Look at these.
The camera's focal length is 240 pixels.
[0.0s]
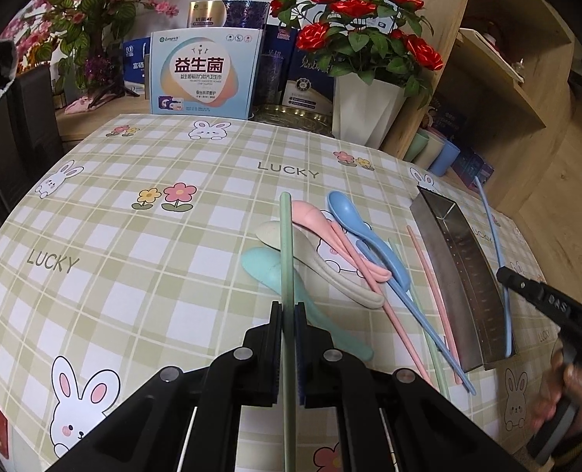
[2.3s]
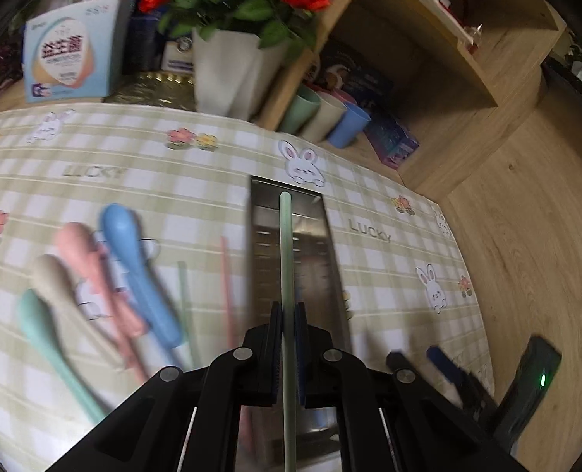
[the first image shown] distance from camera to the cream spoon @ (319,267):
23.2 cm
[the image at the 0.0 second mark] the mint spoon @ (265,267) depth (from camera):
21.8 cm
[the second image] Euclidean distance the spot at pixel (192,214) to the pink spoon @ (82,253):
12.7 cm
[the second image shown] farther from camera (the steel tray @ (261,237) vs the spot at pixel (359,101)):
the spot at pixel (359,101)
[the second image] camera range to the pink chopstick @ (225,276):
22.4 cm
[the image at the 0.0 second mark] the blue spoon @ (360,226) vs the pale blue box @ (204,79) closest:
the blue spoon
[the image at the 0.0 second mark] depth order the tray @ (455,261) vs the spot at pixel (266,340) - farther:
the tray @ (455,261)
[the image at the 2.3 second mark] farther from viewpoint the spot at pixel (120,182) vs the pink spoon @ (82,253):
the spot at pixel (120,182)
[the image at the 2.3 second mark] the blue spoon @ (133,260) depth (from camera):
17.6 cm
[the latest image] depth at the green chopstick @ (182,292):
19.7 cm
